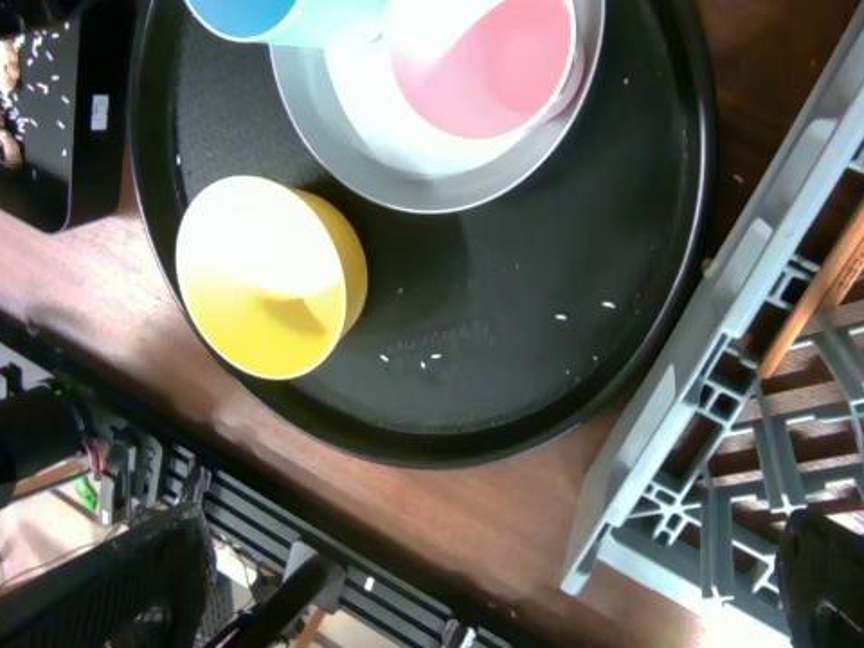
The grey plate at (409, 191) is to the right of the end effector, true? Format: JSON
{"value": false}

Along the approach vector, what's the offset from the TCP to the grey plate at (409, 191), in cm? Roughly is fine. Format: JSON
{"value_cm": 26}

